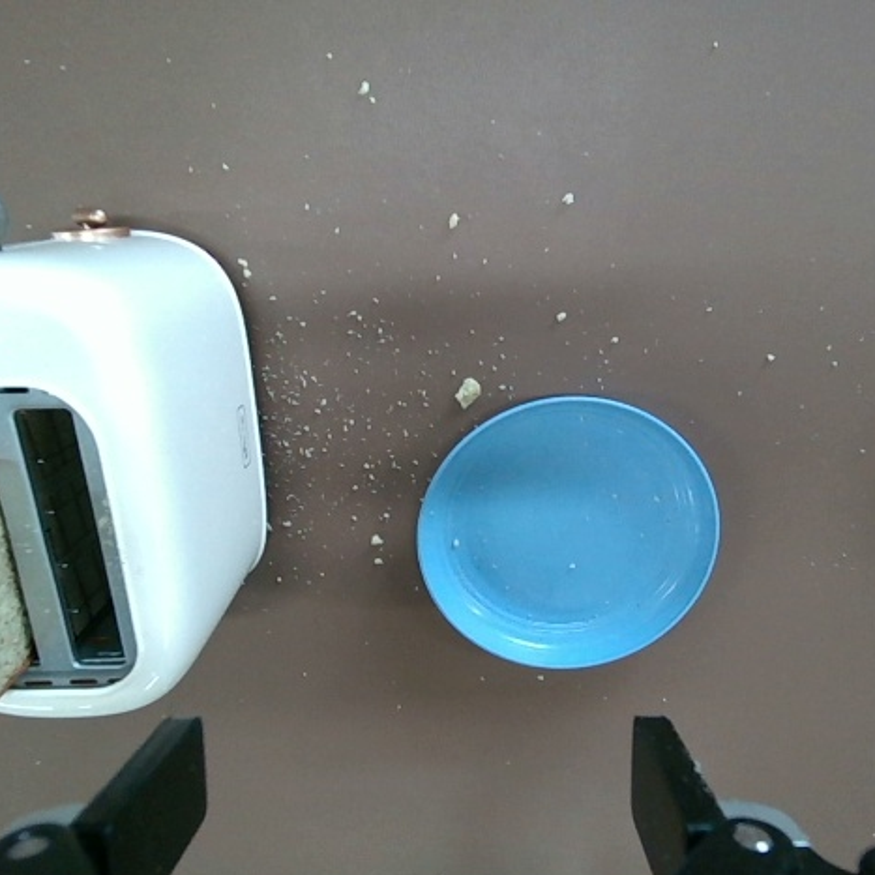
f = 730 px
What translation, in inches, carries the fingertip point onto the toaster? Express it along the camera axes: x right, y down, z forward.
(-5.7, -4.2, 5.1)
